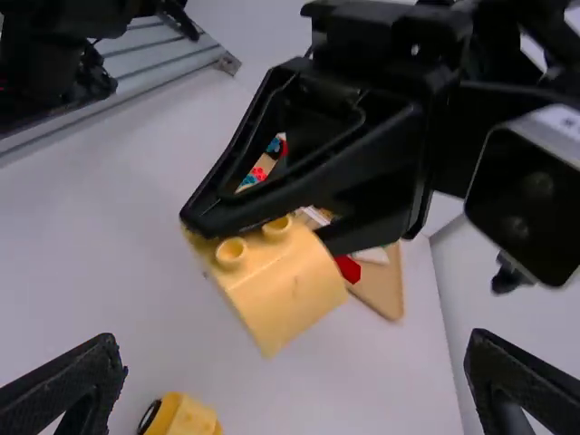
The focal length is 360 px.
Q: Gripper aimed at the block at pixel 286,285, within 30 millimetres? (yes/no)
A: yes
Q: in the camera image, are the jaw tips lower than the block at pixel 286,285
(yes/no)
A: yes
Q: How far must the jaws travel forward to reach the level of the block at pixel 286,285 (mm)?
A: 12 millimetres
